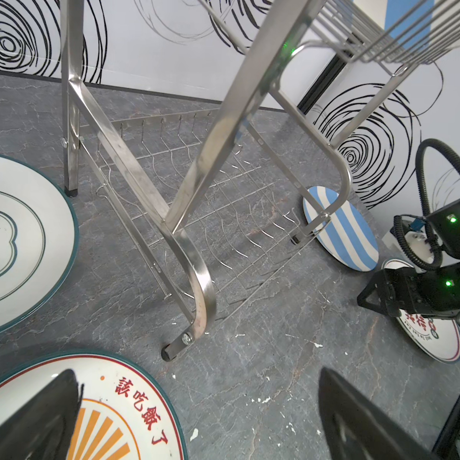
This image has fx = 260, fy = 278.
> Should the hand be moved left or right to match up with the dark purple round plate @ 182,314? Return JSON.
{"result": null}
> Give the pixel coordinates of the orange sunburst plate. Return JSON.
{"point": [113, 414]}
